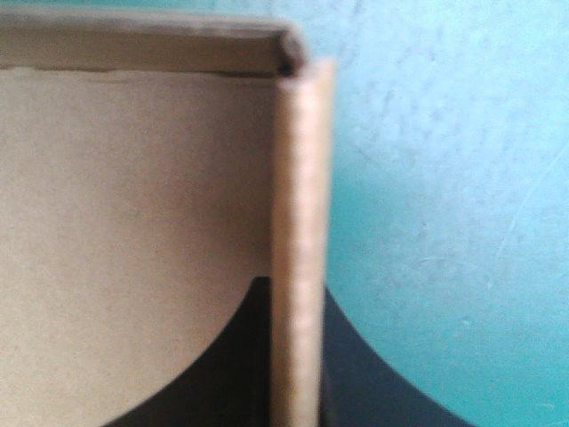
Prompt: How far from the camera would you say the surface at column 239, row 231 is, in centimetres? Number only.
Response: 14.2

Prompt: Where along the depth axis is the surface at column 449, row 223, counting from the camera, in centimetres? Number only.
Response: 14.9

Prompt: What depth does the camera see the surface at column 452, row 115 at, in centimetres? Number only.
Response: 13.9

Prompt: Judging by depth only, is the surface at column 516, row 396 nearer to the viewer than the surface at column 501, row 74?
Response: no

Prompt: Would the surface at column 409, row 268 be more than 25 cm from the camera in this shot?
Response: no

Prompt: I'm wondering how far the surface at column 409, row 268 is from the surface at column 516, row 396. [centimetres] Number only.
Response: 6.7

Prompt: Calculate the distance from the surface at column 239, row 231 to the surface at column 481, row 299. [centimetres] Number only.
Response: 8.9

